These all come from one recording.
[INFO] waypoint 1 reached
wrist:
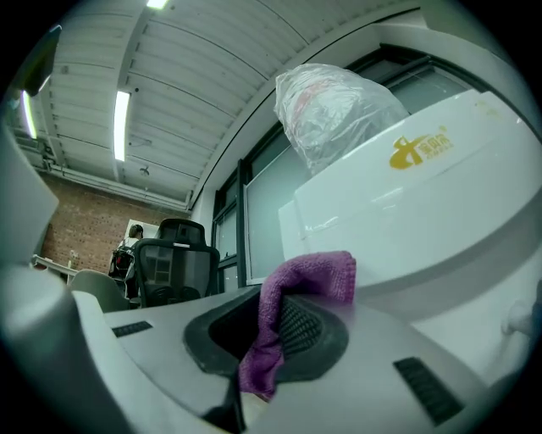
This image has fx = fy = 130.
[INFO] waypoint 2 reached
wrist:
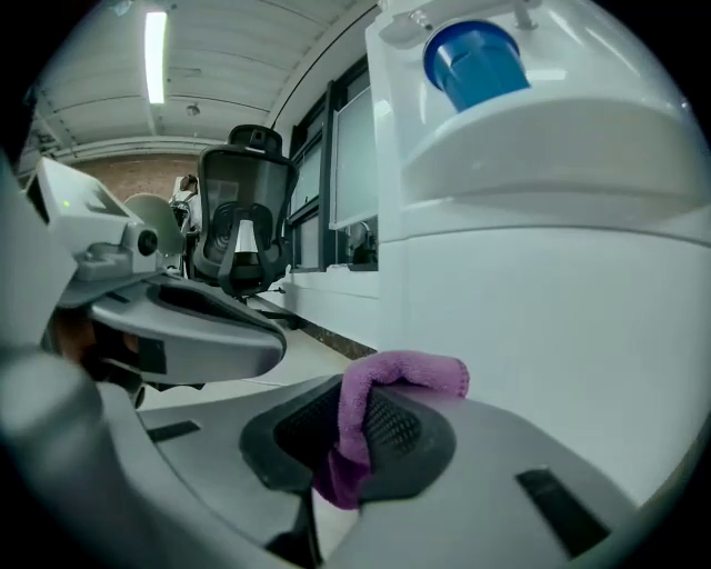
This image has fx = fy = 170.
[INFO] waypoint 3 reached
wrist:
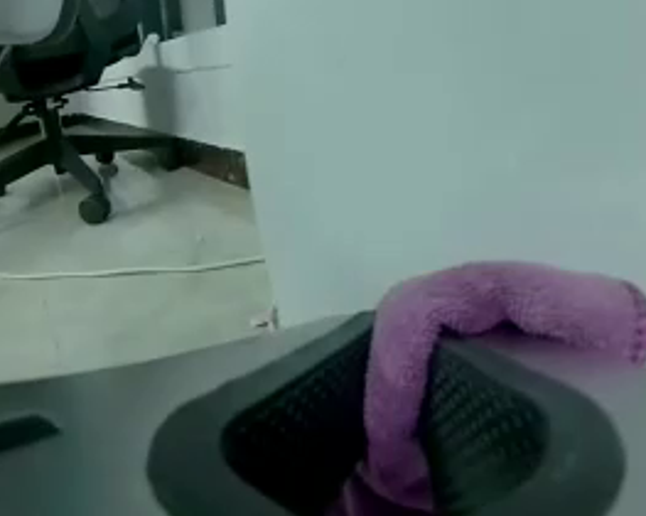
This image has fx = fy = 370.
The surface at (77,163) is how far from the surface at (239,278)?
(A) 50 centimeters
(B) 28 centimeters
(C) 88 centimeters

A

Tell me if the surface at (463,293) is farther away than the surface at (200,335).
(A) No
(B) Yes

A

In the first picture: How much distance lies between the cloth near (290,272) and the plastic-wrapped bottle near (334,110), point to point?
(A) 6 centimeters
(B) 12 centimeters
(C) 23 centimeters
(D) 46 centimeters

C

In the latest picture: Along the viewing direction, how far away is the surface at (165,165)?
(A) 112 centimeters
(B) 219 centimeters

A

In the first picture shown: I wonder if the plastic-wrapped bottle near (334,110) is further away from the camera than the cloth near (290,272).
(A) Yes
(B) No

A

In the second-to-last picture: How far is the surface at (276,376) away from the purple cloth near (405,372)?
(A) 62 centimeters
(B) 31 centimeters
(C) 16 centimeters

A

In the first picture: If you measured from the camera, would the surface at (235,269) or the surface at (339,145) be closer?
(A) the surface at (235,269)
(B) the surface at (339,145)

B

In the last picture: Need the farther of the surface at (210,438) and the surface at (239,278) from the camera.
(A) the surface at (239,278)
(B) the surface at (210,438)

A

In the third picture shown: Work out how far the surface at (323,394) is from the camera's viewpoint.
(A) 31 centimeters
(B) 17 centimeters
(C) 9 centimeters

C

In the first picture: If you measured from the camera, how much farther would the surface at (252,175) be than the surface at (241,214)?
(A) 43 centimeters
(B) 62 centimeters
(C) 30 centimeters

C

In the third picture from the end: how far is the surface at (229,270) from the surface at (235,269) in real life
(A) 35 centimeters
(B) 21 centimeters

B

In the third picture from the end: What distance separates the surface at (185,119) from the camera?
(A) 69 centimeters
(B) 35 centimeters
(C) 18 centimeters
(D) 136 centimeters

D

